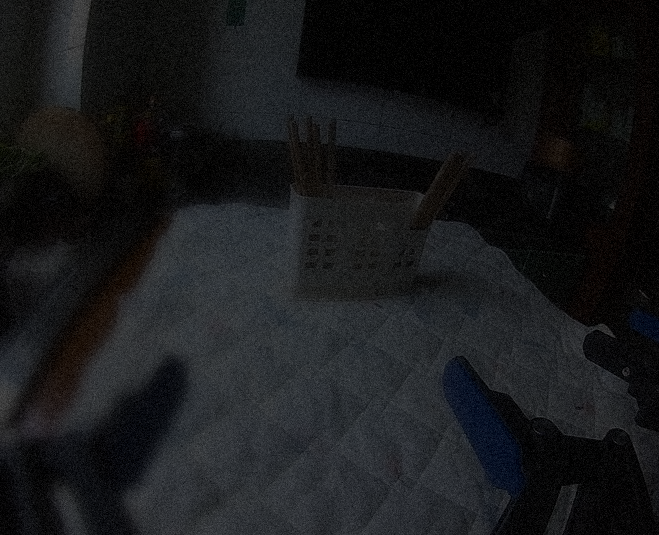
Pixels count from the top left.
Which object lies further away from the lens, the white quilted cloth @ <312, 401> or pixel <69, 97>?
Pixel <69, 97>
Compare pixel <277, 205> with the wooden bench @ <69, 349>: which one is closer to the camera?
The wooden bench @ <69, 349>
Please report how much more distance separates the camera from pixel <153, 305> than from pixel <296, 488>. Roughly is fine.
150 millimeters
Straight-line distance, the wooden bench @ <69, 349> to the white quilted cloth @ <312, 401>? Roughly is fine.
297 millimeters
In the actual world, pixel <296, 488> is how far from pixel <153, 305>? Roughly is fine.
274 millimeters
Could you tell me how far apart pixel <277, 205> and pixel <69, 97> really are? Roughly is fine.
712 millimeters
